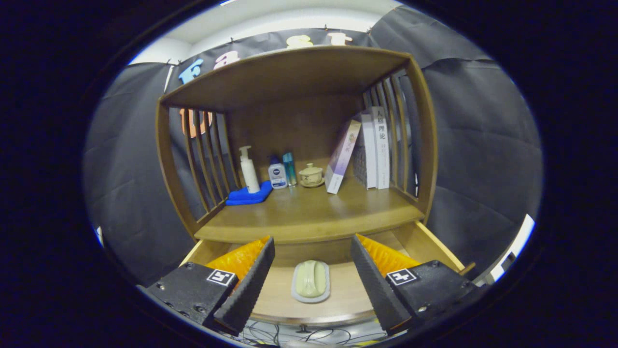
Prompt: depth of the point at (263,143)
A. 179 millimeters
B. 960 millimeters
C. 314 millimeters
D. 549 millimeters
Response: D

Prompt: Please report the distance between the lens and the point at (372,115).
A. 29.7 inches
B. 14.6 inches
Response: B

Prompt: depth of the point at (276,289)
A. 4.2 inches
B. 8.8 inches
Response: B

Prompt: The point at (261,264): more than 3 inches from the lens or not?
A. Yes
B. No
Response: A

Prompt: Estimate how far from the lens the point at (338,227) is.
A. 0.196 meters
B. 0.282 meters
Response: B

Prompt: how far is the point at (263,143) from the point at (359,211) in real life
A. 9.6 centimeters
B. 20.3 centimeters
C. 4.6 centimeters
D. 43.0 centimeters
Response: D

